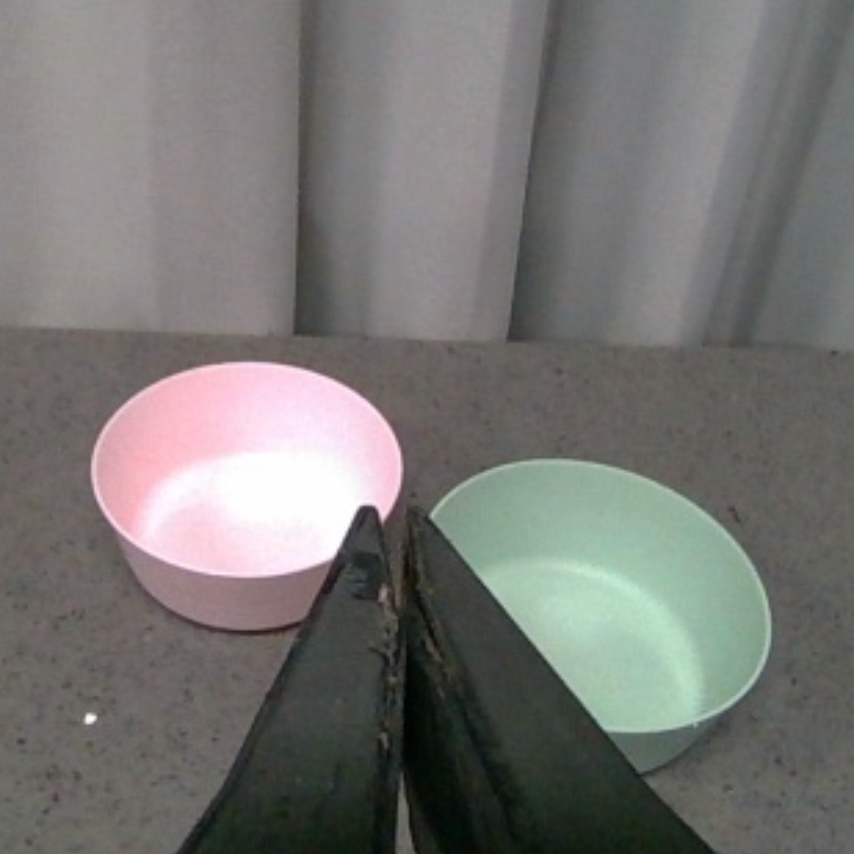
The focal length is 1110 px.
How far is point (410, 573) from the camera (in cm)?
8.9
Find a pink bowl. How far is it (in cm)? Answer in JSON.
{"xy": [236, 471], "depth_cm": 47.2}
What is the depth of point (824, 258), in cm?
59.3
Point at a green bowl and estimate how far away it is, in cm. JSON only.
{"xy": [637, 595], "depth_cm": 41.2}
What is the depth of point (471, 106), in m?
0.501
